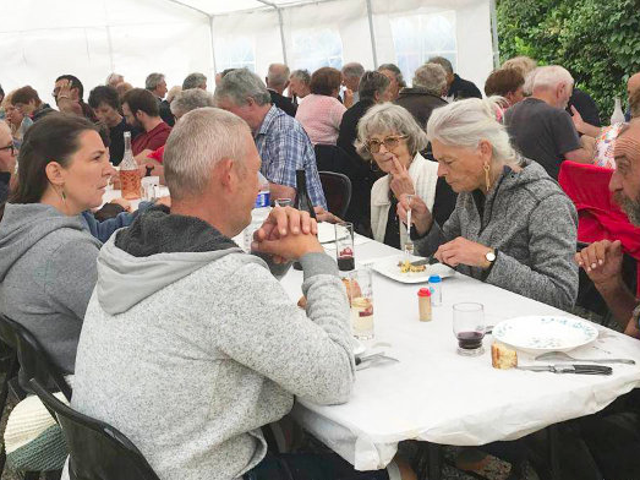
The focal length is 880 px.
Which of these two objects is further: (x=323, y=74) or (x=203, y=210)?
(x=323, y=74)

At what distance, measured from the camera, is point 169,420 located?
1739 mm

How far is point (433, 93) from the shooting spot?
5.95 metres

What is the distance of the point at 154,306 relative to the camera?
172 cm

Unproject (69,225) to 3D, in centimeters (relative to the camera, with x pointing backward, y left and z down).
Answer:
(-261, 75, -4)

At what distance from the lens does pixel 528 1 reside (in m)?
13.2

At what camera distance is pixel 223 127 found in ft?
6.35

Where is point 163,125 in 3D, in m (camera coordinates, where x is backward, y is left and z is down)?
(-6.51, 1.16, -0.85)

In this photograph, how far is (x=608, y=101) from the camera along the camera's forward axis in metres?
12.3

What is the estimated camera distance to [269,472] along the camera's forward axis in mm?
1934

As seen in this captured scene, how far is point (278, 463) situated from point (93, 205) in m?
1.34

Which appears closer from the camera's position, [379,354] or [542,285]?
[379,354]

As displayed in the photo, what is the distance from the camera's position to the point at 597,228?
168 inches

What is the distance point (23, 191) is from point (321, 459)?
1.40 metres

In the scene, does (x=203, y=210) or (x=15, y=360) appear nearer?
(x=203, y=210)

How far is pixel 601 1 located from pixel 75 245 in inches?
429

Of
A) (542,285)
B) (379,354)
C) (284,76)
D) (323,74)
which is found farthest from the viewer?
(284,76)

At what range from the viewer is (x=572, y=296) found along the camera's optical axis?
277 cm

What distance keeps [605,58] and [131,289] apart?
11669 millimetres

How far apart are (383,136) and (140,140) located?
3.13m

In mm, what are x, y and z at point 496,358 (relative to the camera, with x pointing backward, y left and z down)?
(-2071, -415, 278)

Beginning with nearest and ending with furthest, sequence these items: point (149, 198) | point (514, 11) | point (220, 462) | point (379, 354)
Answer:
point (220, 462) < point (379, 354) < point (149, 198) < point (514, 11)

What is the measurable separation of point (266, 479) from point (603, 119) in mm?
11691
